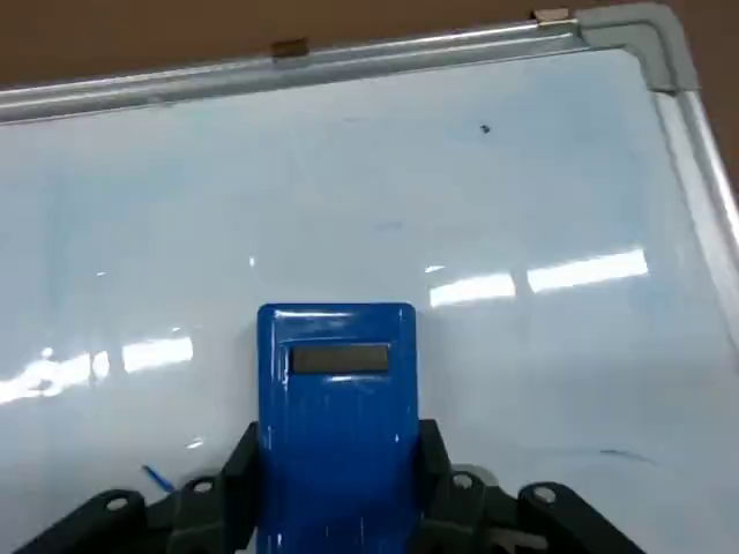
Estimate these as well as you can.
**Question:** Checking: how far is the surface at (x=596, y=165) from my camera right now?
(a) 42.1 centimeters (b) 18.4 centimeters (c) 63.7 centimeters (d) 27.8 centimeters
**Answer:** (b)

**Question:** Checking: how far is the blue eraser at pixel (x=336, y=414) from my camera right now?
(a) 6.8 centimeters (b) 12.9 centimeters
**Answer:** (b)

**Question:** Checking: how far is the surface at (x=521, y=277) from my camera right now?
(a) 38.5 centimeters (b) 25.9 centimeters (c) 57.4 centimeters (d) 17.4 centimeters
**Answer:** (d)

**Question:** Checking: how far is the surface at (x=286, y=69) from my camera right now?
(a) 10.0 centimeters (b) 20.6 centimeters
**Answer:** (b)

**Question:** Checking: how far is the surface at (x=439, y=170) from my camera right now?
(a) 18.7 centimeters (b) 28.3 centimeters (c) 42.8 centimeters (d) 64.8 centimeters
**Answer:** (a)

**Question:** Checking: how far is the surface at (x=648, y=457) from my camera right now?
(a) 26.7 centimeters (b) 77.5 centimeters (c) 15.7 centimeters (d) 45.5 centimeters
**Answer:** (c)

